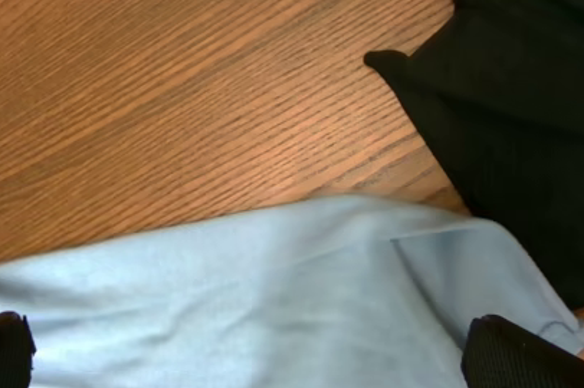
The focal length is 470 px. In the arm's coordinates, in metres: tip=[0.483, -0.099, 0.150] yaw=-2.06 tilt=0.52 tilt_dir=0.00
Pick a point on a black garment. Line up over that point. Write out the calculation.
Black garment: at (554, 89)
Where the gripper would land: (326, 241)
Gap right in the picture ~ 0.103 m
Gap up in the picture ~ 0.074 m
Picture right, in the arm's axes = (cos(yaw), sin(yaw)) = (cos(-2.06), sin(-2.06)) = (-0.470, -0.883)
Picture up, in the arm's axes = (-sin(yaw), cos(yaw)) = (0.883, -0.470)
Move = gap right * picture right + gap up * picture up = 0.103 * (-0.470, -0.883) + 0.074 * (0.883, -0.470) = (0.017, -0.126) m
New position = tip + move = (0.483, -0.099) + (0.017, -0.126) = (0.500, -0.225) m
Length of the move = sqrt(0.017**2 + (-0.126)**2) = 0.127 m
Lined up before moving (within 0.02 m)? 0.127 >= 0.02, so no
